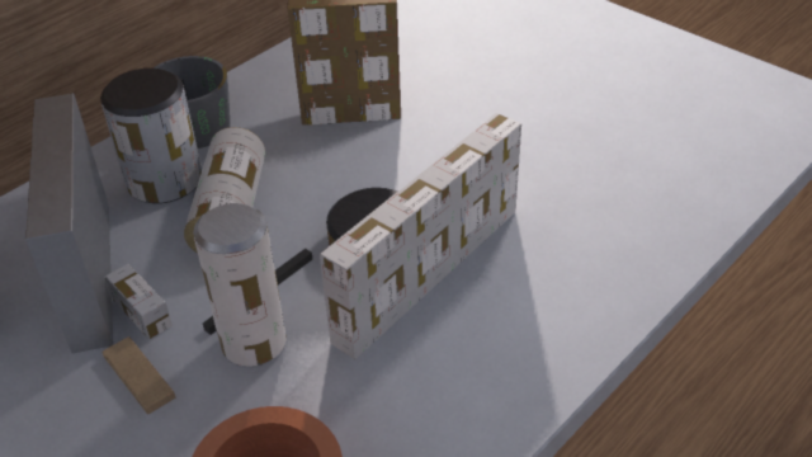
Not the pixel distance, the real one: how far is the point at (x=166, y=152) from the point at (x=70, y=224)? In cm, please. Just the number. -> 18.6
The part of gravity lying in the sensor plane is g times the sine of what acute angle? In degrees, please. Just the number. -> 47
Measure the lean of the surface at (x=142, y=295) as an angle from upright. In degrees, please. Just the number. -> 90
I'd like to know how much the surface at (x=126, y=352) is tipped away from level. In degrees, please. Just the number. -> 0
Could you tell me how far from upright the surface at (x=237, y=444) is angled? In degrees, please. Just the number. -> 0
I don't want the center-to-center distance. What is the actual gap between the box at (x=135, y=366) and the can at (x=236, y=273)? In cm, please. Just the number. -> 5.0
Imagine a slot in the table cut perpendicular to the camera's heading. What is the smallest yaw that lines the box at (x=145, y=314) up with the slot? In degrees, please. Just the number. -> 48
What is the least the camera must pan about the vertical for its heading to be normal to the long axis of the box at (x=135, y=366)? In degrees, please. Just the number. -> 51
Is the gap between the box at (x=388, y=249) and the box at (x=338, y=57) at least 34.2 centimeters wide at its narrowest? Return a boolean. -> False
